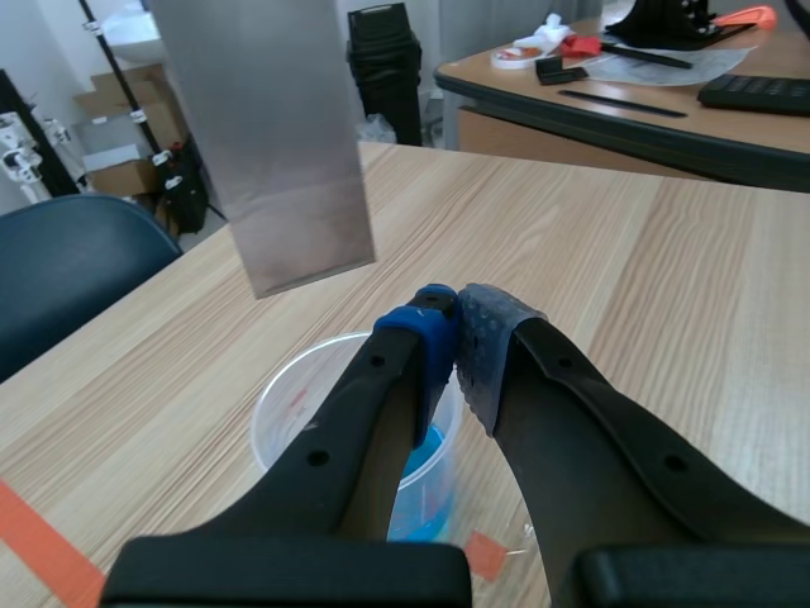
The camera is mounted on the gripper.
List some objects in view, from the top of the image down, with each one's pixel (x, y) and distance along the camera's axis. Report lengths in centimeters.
1. red plastic object: [572, 46], 77.7 cm
2. black pen: [611, 48], 76.6 cm
3. white tape roll: [513, 57], 78.9 cm
4. cardboard box: [148, 85], 204.0 cm
5. gray metal sheet: [263, 86], 12.3 cm
6. black keyboard: [773, 95], 52.4 cm
7. cardboard box: [139, 176], 193.2 cm
8. dark blue chair: [65, 261], 47.7 cm
9. clear plastic cup: [423, 503], 21.4 cm
10. red plastic object: [486, 557], 24.3 cm

